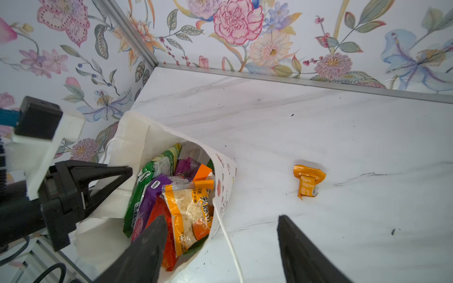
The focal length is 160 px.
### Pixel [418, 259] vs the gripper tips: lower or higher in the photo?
lower

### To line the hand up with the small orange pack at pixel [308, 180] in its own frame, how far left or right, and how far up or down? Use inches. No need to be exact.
8 inches right; 7 inches down

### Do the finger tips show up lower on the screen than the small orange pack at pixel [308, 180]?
yes

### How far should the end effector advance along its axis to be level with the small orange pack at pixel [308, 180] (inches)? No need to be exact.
9 inches

